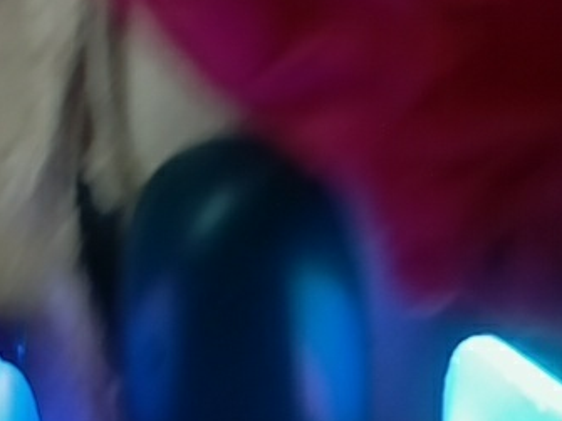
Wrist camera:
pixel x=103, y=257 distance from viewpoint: 6.3 centimetres.
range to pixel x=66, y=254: 6.2 centimetres.
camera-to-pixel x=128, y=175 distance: 6.1 centimetres.
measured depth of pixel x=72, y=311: 6.4 centimetres.
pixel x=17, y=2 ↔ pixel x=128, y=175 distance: 2.3 centimetres.
